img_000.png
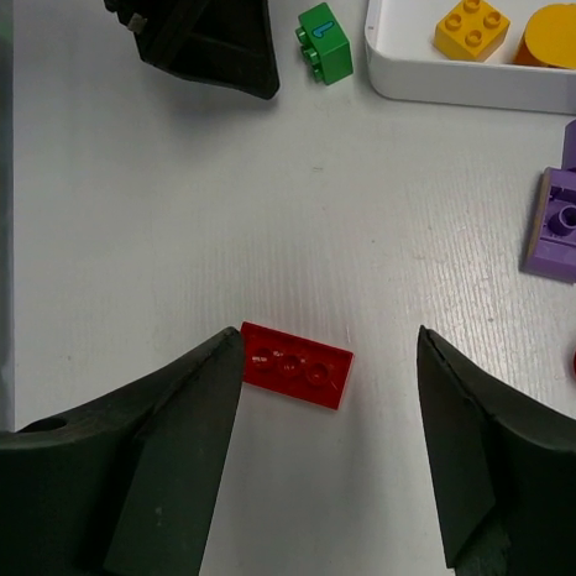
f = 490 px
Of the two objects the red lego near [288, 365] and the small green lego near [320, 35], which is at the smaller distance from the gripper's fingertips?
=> the red lego
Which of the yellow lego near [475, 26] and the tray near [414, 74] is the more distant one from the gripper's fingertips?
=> the yellow lego
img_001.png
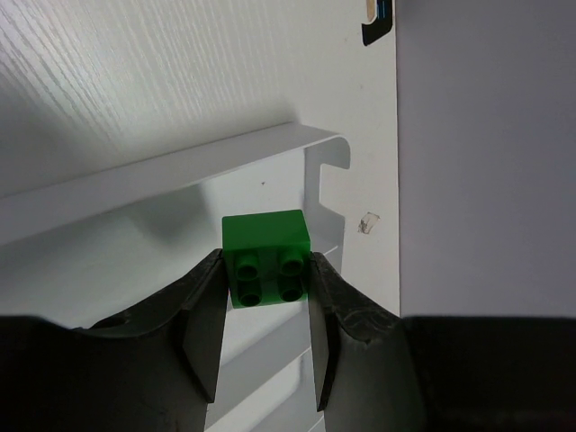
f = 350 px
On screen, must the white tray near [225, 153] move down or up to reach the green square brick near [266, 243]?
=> down
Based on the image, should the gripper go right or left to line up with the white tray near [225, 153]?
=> left
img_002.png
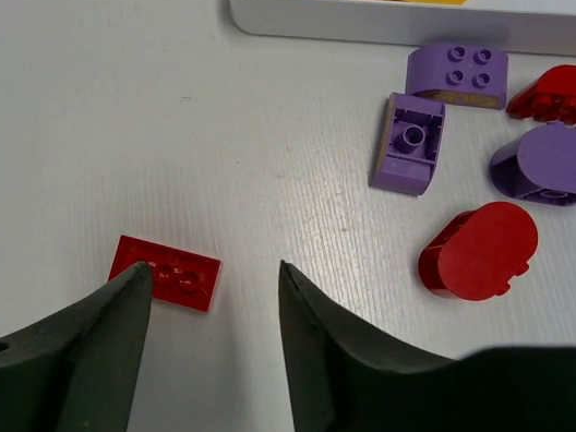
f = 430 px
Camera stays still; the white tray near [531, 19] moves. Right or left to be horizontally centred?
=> left
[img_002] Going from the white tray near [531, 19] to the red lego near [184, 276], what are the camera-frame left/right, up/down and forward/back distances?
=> left by 206 mm, down by 153 mm, forward by 8 mm
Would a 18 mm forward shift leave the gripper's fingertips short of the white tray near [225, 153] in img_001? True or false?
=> true
